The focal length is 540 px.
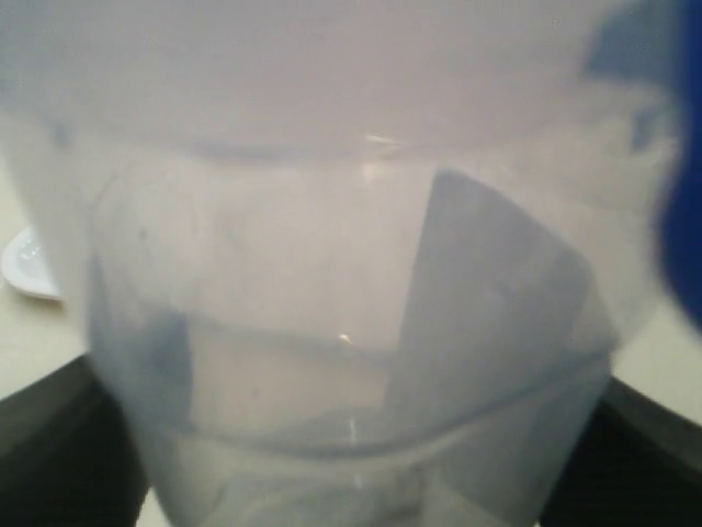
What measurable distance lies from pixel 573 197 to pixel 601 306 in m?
0.07

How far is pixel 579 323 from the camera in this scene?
219 millimetres

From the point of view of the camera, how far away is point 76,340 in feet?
0.69

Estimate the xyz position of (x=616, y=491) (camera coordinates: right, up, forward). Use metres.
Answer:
(0.039, -0.037, 0.079)

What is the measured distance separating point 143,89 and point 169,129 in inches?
1.20

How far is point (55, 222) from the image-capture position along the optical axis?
25.5 cm

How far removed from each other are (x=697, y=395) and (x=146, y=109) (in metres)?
0.29

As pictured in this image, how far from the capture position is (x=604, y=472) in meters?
0.08

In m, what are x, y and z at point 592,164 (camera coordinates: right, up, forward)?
(0.134, 0.041, 0.299)

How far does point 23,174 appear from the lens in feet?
0.93

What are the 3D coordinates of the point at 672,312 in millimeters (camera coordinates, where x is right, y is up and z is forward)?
(136, -31, 230)

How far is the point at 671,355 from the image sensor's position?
0.694 feet

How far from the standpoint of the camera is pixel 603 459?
0.269ft

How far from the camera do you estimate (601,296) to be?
232mm

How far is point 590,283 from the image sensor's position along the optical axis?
238mm

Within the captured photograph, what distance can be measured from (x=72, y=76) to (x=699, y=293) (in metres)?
0.33

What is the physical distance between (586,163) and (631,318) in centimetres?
10.7

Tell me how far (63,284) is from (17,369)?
0.135 feet
